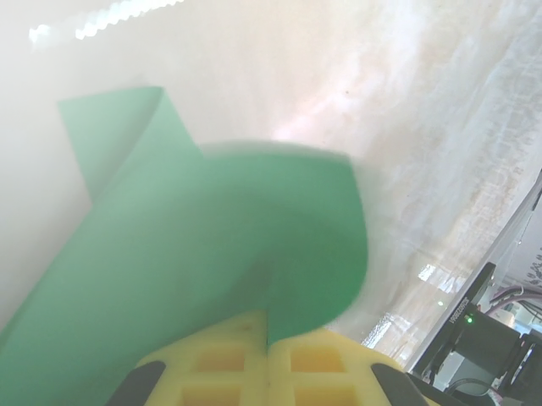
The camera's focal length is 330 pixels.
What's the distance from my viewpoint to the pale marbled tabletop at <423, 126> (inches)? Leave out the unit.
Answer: 5.4
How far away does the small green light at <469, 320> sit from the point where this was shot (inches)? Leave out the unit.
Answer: 15.2
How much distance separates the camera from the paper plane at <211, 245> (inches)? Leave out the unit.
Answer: 3.0
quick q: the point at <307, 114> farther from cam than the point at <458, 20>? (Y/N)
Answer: N.
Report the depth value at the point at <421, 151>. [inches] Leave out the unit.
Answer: 5.7
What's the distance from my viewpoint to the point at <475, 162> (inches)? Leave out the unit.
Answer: 8.5
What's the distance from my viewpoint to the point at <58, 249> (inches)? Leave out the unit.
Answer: 2.2
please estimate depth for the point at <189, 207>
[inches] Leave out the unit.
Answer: 2.7
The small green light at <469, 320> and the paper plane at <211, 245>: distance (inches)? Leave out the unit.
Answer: 16.5
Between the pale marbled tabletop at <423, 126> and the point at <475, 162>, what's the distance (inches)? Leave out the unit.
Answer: 4.2
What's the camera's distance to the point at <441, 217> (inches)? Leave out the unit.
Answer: 8.3
